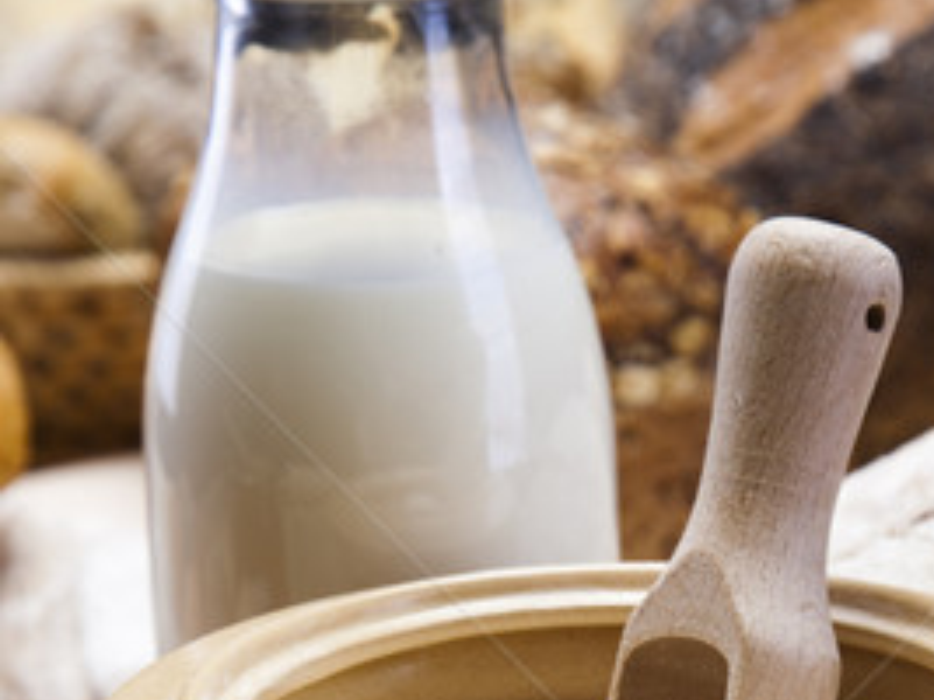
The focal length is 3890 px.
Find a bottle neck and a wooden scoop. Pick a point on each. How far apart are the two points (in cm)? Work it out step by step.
Bottle neck: at (358, 96), depth ≈ 68.8 cm
Wooden scoop: at (753, 533), depth ≈ 60.2 cm
Gap in the image plane ≈ 10.9 cm
Depth gap = 68.8 - 60.2 = 8.6 cm
Distance = √(gap in the image plane² + depth gap²) = √(10.9² + 8.6²) = 13.9 cm
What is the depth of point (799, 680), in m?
0.600
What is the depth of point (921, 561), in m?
0.668
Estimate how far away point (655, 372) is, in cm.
82.2
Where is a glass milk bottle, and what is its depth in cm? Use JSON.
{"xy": [365, 271], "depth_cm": 68.2}
